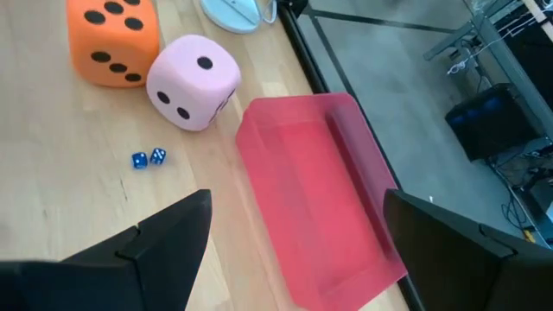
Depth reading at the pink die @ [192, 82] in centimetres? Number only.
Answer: 27.6
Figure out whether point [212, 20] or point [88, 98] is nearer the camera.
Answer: point [88, 98]
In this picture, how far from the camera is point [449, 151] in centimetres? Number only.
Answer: 225.3
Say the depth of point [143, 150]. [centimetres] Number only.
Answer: 31.0
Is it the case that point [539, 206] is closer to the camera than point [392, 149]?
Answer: No.
